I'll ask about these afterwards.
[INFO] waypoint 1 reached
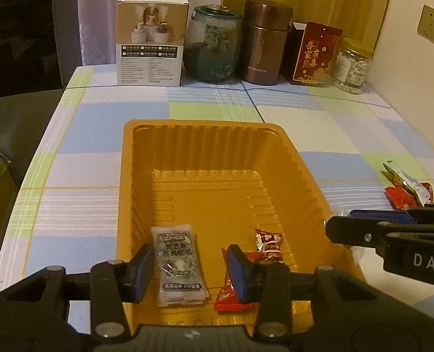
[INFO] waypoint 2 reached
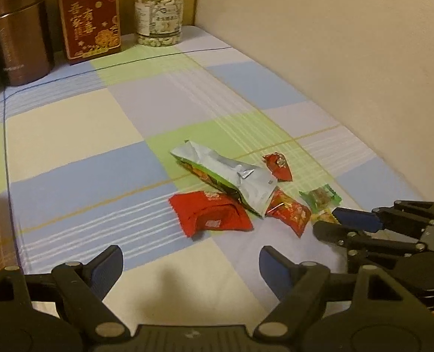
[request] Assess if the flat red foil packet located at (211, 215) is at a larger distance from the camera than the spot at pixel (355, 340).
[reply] yes
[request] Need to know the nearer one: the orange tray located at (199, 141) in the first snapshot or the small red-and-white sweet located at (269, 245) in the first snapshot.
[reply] small red-and-white sweet
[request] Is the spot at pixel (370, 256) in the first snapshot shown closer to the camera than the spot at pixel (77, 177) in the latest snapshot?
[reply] no
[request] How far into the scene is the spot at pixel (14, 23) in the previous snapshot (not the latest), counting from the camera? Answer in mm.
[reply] 502
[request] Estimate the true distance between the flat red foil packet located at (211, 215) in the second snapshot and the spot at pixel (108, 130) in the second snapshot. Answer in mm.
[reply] 182
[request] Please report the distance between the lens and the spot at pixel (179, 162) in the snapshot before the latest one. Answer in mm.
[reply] 369
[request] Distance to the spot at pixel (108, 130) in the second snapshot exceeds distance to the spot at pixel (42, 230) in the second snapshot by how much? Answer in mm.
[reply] 105
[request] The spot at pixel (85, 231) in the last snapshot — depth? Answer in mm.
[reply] 232
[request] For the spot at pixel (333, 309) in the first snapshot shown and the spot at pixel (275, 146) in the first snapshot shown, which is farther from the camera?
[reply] spot at pixel (275, 146) in the first snapshot shown
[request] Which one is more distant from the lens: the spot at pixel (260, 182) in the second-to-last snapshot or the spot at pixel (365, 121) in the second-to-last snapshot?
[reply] spot at pixel (365, 121) in the second-to-last snapshot
